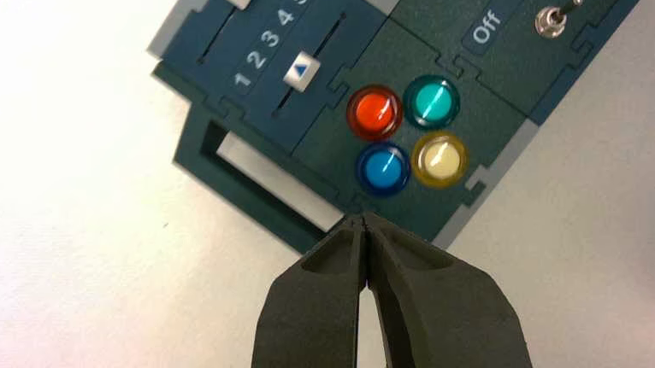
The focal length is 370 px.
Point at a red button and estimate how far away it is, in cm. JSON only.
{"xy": [373, 108], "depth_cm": 21.1}
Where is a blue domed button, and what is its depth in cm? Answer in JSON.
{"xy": [383, 167], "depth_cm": 21.4}
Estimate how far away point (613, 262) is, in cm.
30.3
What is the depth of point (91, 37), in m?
0.317
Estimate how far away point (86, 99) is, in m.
0.321
